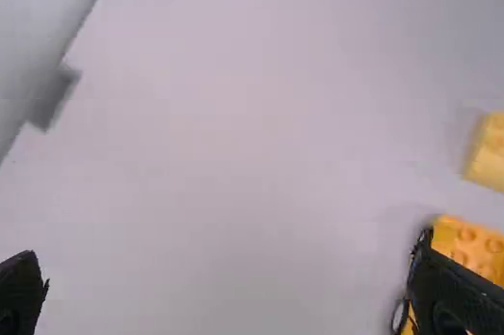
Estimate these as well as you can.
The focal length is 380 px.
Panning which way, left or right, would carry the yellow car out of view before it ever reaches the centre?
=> Left
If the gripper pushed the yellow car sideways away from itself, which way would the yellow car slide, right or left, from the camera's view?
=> Right
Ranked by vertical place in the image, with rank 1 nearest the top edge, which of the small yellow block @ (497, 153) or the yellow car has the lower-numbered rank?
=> The small yellow block
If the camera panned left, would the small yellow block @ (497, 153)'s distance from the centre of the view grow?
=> Yes
